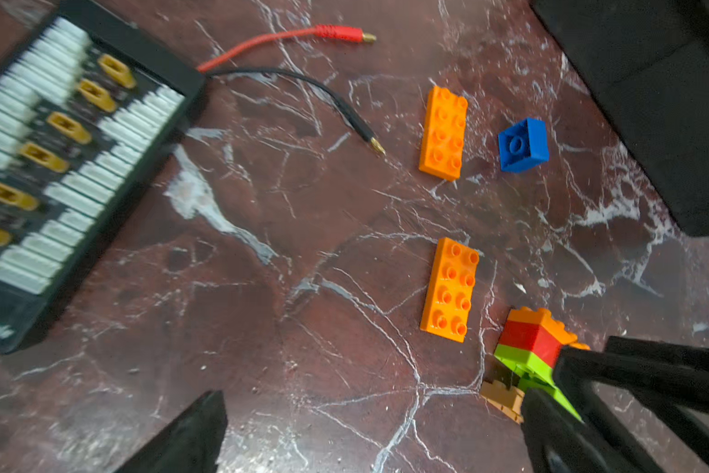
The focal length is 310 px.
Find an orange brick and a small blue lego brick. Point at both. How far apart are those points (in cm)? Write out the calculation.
Orange brick: at (447, 107), depth: about 23.9 cm
Small blue lego brick: at (524, 148), depth: about 25.0 cm
Offset in the image plane: about 7.1 cm
Depth offset = 25.0 - 23.9 = 1.1 cm
Total distance = sqrt(offset in the image plane^2 + depth offset^2) = sqrt(7.1^2 + 1.1^2) = 7.2 cm
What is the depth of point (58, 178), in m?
0.135
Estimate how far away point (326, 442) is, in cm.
18.0
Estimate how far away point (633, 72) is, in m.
0.294
